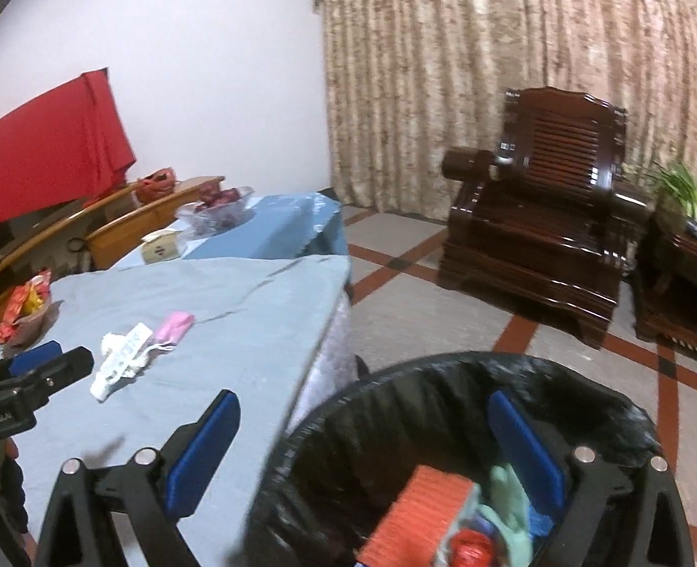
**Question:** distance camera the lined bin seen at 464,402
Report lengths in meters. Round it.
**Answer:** The depth is 0.29 meters.

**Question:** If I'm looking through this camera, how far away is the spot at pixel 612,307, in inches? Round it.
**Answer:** I'd say 32 inches.

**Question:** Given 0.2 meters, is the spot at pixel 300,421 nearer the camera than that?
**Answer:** no

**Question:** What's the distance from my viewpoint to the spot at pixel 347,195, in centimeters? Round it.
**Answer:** The depth is 265 centimeters.

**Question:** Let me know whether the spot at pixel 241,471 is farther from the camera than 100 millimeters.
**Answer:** yes

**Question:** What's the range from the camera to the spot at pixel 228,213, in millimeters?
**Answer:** The depth is 844 millimeters.

